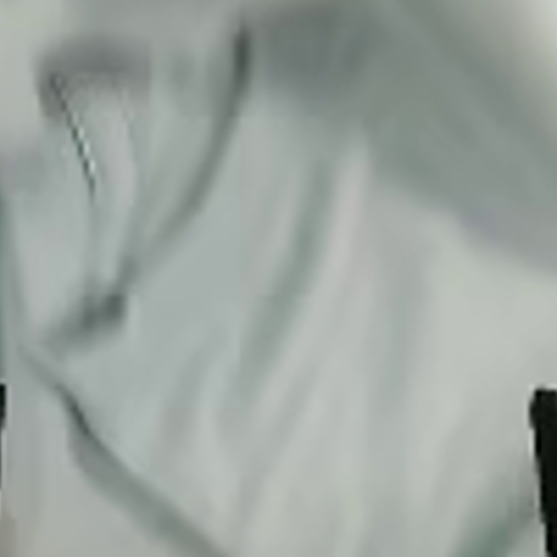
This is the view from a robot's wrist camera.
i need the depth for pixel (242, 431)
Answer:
About 35.0 cm
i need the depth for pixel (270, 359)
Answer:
About 34.9 cm
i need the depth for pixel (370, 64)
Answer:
About 34.0 cm
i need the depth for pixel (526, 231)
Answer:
About 39.9 cm
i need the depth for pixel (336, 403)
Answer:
About 37.1 cm
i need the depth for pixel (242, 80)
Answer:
About 31.6 cm
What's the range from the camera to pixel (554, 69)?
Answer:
About 38.5 cm
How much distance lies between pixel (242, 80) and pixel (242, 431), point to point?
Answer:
About 9.3 cm
